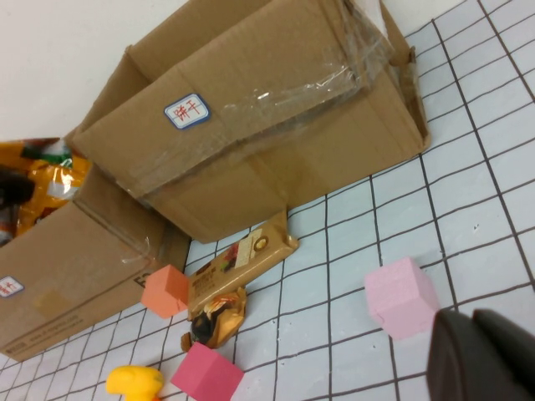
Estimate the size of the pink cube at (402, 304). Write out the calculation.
Real span ≈ 5.1 cm
Edge pixels: (389, 264), (413, 335)
Span in the image = √((413 - 389)² + (335 - 264)²) = 75 px
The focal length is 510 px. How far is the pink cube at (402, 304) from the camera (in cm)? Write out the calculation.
Depth = focal length · real span / span in the image = 510 · 5.1 / 75 = 34.7 cm
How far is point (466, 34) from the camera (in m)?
0.522
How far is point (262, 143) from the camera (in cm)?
44.6
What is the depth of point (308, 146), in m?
0.449
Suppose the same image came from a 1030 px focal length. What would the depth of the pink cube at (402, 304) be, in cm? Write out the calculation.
Depth = focal length · real span / span in the image = 1030 · 5.1 / 75 = 70.0 cm
